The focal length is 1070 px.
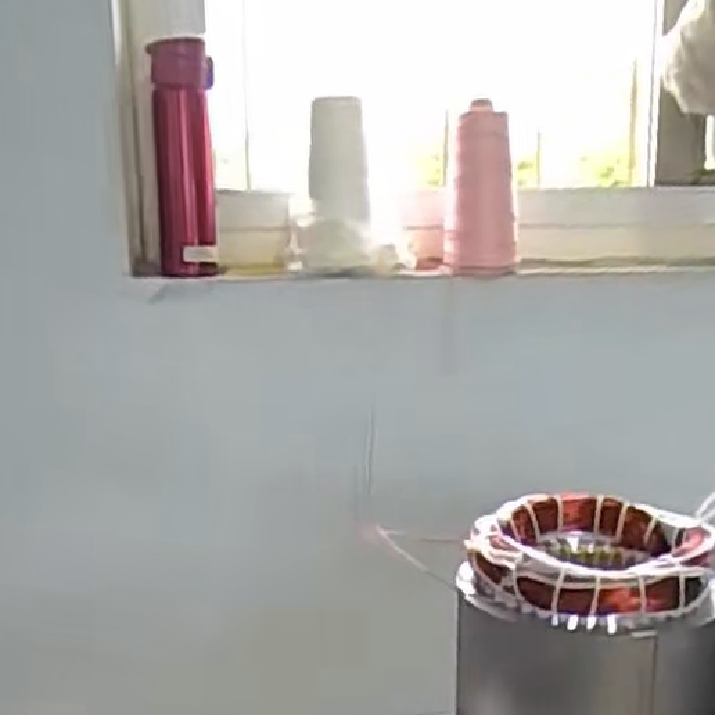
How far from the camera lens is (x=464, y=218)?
42.10 inches

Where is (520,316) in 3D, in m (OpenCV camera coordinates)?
(0.162, -0.040, 1.071)

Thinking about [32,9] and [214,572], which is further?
[214,572]

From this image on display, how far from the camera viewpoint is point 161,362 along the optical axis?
42.76 inches

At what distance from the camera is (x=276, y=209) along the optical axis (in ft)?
3.52

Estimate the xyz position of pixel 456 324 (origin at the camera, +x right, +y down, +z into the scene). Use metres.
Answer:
(0.098, -0.031, 1.064)

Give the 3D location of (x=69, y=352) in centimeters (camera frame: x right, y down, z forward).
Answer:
(-29.4, -0.3, 112.4)

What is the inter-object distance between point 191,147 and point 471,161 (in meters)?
0.26

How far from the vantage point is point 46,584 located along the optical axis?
1.18m

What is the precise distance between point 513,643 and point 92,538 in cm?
71.0

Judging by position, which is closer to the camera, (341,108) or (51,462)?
(341,108)

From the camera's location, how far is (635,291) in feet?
3.44

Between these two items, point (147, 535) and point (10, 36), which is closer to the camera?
point (10, 36)

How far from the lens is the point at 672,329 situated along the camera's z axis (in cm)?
103.9

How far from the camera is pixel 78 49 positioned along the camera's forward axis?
1.00 m

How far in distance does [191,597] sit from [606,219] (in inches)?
23.88

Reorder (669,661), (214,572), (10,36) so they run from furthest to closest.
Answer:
(214,572)
(10,36)
(669,661)

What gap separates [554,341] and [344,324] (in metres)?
0.21

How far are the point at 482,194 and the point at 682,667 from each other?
588 millimetres

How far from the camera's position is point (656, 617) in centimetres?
55.3

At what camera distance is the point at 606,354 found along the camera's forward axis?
3.517 ft

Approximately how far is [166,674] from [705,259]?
74.1cm

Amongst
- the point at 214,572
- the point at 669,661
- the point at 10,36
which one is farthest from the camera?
the point at 214,572
